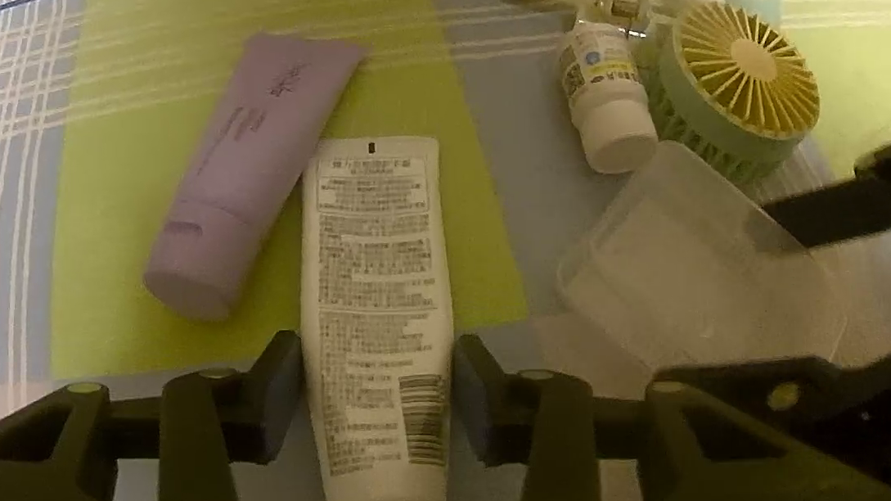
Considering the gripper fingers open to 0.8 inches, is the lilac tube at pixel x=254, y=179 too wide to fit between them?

yep

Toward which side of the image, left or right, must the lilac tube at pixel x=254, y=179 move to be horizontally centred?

right

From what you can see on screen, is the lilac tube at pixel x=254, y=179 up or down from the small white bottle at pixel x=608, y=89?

down

